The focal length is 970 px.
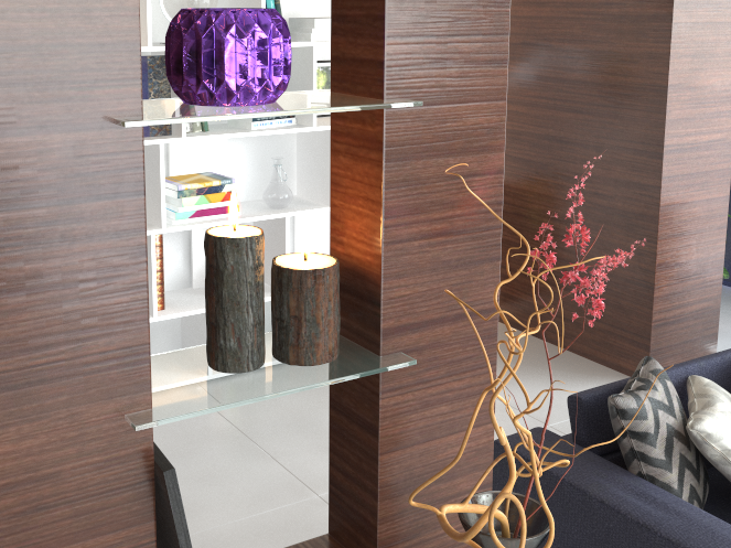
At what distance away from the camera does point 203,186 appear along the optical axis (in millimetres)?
3917

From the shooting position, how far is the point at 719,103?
420 centimetres

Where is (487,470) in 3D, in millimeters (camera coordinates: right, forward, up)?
(125, 1043, -201)

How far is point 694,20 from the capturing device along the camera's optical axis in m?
3.99

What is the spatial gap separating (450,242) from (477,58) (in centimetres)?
21

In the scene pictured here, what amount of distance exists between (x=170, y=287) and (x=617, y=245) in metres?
1.97

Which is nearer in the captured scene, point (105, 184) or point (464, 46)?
point (105, 184)

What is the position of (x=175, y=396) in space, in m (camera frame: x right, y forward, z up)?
(-0.19, 1.00, -0.12)

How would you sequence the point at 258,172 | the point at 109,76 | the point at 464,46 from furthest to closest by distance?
the point at 258,172 > the point at 464,46 > the point at 109,76

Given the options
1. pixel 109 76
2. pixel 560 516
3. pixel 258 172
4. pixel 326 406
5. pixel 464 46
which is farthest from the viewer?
pixel 258 172

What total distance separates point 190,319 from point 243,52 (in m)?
3.35

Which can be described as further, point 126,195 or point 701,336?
point 701,336

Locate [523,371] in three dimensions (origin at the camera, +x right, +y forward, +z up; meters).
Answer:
(0.70, 4.47, -0.43)

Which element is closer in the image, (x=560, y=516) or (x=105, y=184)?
(x=105, y=184)

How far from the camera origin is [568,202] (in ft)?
15.0

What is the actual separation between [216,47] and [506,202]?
13.3ft

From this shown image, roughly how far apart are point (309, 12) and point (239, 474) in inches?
79.8

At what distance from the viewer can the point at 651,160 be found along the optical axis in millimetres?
4132

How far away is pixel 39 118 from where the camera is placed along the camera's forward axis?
836 millimetres

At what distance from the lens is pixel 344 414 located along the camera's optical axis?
3.96ft

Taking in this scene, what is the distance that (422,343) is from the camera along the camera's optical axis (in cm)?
115

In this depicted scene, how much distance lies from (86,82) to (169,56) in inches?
5.9

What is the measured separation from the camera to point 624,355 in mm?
4440
